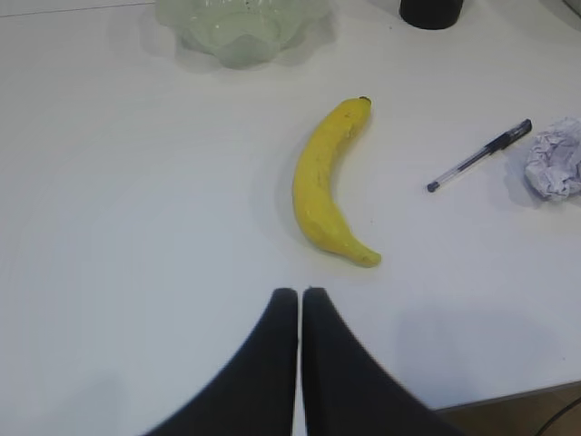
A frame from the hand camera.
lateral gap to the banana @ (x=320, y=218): 20 mm right
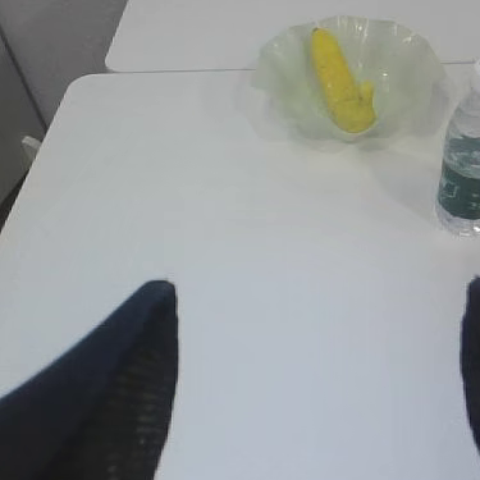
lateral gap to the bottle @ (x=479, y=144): 140 mm right
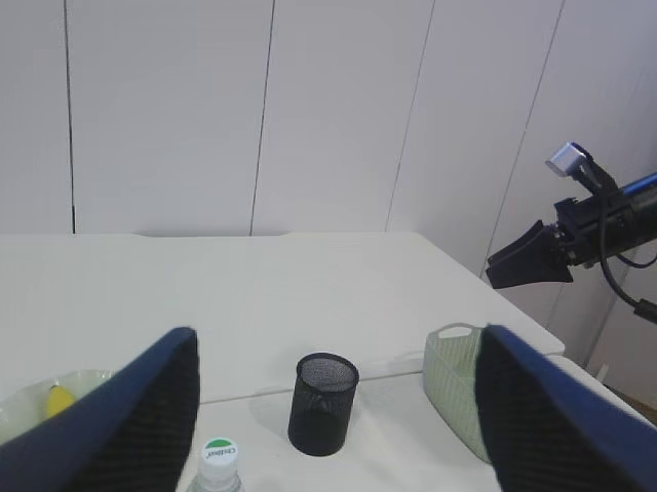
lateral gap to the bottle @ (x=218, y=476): 94 mm left
